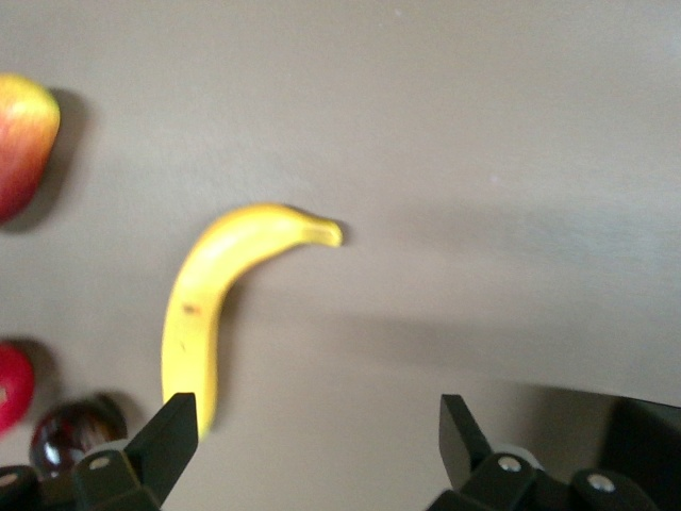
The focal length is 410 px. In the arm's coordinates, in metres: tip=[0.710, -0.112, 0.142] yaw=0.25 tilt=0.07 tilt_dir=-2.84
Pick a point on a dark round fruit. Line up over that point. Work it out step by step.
Dark round fruit: pixel (75, 432)
Spot straight below the gripper: (343, 326)
Offset right in the picture ≈ -0.182 m
Offset up in the picture ≈ -0.062 m
Picture right, in the arm's axes = (cos(yaw), sin(yaw)) = (cos(0.25), sin(0.25)) = (0.969, 0.247)
Picture up, in the arm's axes = (-sin(yaw), cos(yaw)) = (-0.247, 0.969)
Move = offset right × picture right + offset up × picture up = -0.182 × (0.969, 0.247) + (-0.062) × (-0.247, 0.969) = (-0.161, -0.105) m
Target = tip + move = (0.710, -0.112) + (-0.161, -0.105) = (0.549, -0.217) m
Length of the move = √((-0.161)² + (-0.105)²) = 0.192 m
Lined up before moving (within 0.02 m)? 0.192 ≥ 0.02, so no
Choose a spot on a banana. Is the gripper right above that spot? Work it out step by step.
Banana: pixel (202, 308)
Spot straight below the gripper: (343, 326)
Offset right in the picture ≈ -0.089 m
Offset up in the picture ≈ 0.023 m
Picture right, in the arm's axes = (cos(yaw), sin(yaw)) = (cos(0.25), sin(0.25)) = (0.969, 0.247)
Picture up, in the arm's axes = (-sin(yaw), cos(yaw)) = (-0.247, 0.969)
Move = offset right × picture right + offset up × picture up = -0.089 × (0.969, 0.247) + 0.023 × (-0.247, 0.969) = (-0.092, 0.000) m
Target = tip + move = (0.710, -0.112) + (-0.092, 0.000) = (0.618, -0.112) m
Length of the move = √((-0.092)² + 0.000²) = 0.092 m
Lined up (within 0.02 m)? 0.092 ≥ 0.02, so no
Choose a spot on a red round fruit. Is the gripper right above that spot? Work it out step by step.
Red round fruit: pixel (9, 383)
Spot straight below the gripper: (343, 326)
Offset right in the picture ≈ -0.234 m
Offset up in the picture ≈ -0.030 m
Picture right, in the arm's axes = (cos(yaw), sin(yaw)) = (cos(0.25), sin(0.25)) = (0.969, 0.247)
Picture up, in the arm's axes = (-sin(yaw), cos(yaw)) = (-0.247, 0.969)
Move = offset right × picture right + offset up × picture up = -0.234 × (0.969, 0.247) + (-0.030) × (-0.247, 0.969) = (-0.219, -0.087) m
Target = tip + move = (0.710, -0.112) + (-0.219, -0.087) = (0.491, -0.199) m
Length of the move = √((-0.219)² + (-0.087)²) = 0.236 m
Lined up (within 0.02 m)? 0.236 ≥ 0.02, so no
